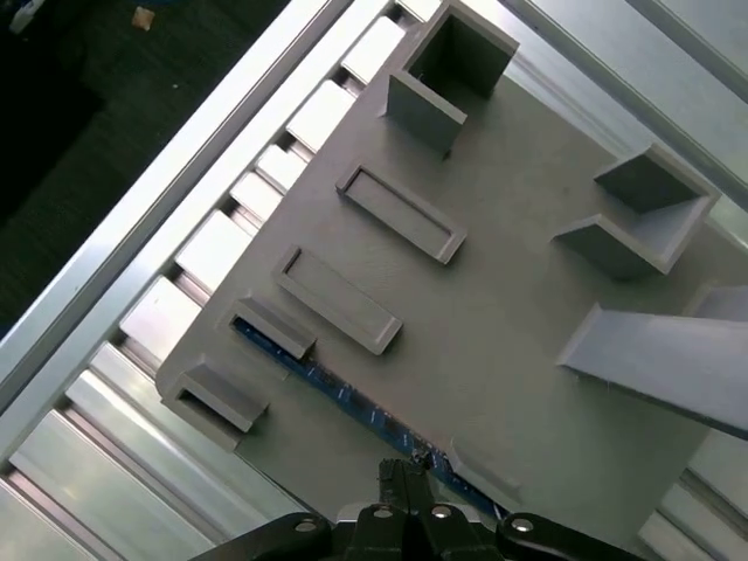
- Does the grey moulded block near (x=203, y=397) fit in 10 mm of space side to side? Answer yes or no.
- No
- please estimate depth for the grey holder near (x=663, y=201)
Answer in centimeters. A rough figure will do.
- 19 cm
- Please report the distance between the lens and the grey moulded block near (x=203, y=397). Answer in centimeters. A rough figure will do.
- 18 cm
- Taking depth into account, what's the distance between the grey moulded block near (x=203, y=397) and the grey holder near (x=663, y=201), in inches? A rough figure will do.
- 8 in
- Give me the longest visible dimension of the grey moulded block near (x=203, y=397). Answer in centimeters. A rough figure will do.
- 3 cm
